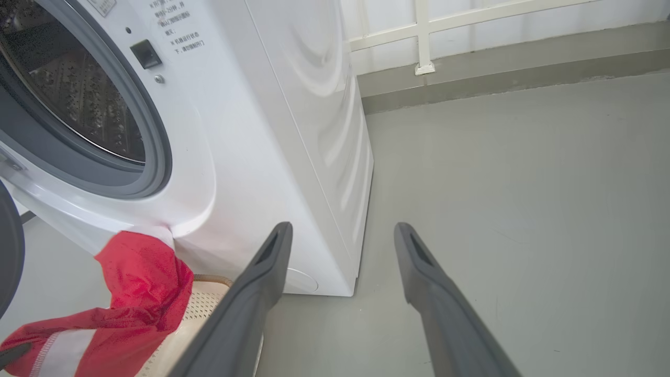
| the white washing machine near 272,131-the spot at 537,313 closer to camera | the white washing machine near 272,131 |
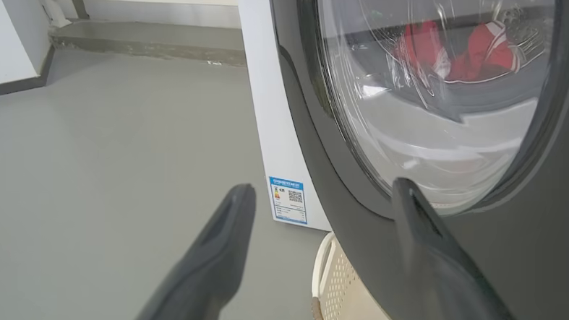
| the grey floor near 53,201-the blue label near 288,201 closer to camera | the blue label |
